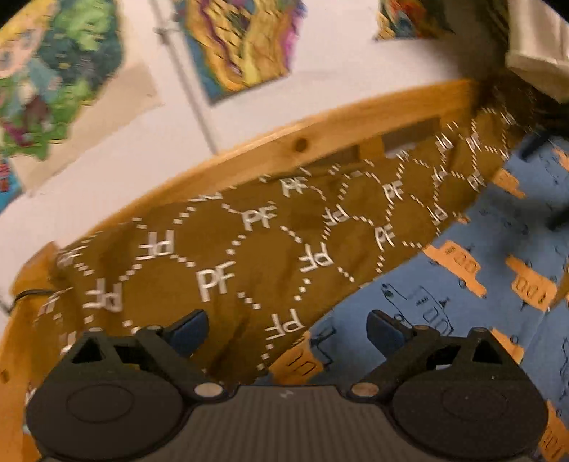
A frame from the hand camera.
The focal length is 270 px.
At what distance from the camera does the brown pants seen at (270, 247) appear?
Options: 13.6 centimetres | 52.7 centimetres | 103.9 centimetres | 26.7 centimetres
26.7 centimetres
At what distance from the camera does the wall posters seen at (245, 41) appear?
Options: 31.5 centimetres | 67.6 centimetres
31.5 centimetres
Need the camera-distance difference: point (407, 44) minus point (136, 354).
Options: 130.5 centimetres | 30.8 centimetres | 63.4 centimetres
30.8 centimetres
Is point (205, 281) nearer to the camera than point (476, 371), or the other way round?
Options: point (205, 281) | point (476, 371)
point (476, 371)
